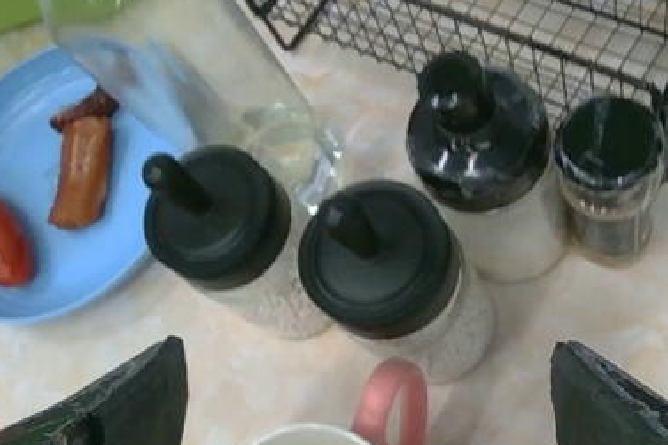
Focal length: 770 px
Prompt: If the photo were flipped upside down, which of the black-lidded jar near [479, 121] or the black cap near [380, 252] would end up nearer the top edge?
(A) the black cap
(B) the black-lidded jar
Response: A

Prompt: Turn the image a quarter turn anticlockwise: which of the black-lidded jar or the black cap near [380, 252] is then nearer the left-hand edge?
(A) the black cap
(B) the black-lidded jar
Response: B

